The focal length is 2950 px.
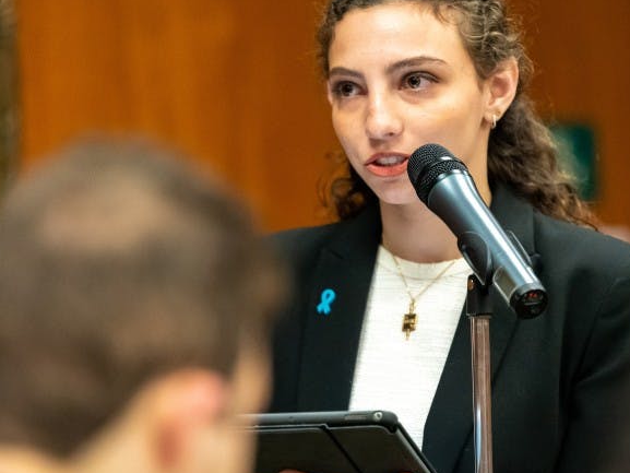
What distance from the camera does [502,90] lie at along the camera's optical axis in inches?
242

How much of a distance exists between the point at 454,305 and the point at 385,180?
0.33 metres

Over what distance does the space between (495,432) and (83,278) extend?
3176 millimetres

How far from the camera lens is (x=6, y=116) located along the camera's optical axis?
31.0ft

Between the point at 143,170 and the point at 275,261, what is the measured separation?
0.23 metres

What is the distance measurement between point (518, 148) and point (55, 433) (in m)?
3.94

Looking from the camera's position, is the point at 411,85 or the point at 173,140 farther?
the point at 173,140

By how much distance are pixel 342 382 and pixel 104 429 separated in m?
3.41

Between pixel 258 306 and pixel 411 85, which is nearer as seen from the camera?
pixel 258 306

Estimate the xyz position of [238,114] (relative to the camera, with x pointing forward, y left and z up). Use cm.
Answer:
(1101, 29, 46)

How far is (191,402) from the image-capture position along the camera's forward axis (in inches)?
94.9

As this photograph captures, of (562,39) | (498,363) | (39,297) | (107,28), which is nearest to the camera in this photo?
(39,297)

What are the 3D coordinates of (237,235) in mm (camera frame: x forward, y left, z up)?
(2566, 67, 1)

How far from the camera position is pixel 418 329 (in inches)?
231

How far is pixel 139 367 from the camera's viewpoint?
7.85 feet

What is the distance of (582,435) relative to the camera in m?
5.50

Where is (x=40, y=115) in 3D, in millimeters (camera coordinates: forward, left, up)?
(9862, 916, 405)

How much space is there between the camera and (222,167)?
35.8 feet

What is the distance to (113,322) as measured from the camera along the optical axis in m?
2.38

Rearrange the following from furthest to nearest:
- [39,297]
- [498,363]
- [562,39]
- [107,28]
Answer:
[562,39]
[107,28]
[498,363]
[39,297]

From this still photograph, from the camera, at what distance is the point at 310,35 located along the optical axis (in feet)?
37.2

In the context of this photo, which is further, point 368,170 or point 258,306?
point 368,170

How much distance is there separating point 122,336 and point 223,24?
339 inches
